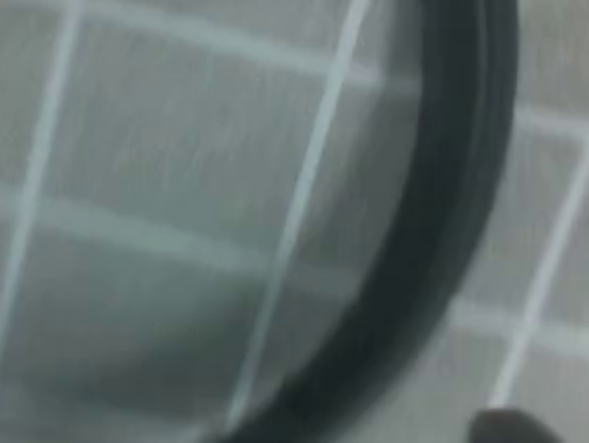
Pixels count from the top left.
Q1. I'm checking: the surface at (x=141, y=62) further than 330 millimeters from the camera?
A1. no

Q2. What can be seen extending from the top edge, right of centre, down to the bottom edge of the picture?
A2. It is a thick, dark, curved band or rim, although the exact object it belongs to is unclear.

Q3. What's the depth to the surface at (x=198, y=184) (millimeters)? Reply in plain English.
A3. Roughly 237 millimeters from the viewpoint.

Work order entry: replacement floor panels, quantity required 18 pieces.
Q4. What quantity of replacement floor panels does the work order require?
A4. The work order requires 18 pieces.

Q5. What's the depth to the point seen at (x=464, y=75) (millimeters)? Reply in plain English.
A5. It's 231 millimeters away.

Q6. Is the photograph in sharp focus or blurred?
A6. The photograph is blurred.

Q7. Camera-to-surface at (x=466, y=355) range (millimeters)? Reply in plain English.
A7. 251 millimeters from the camera.

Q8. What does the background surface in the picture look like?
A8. It is a grey surface crossed by pale lines that form a grid.

